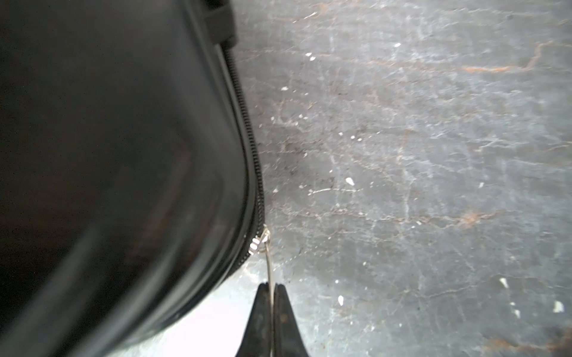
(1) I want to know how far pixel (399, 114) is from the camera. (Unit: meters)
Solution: 0.224 meters
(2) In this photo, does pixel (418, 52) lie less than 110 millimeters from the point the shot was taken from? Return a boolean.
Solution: false
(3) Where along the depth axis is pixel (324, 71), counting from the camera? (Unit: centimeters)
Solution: 23.6 centimeters
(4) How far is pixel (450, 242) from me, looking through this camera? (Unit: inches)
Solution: 7.6 inches
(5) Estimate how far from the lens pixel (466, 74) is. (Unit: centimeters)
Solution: 23.6 centimeters
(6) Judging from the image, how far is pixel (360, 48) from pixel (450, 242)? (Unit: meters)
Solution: 0.221 meters
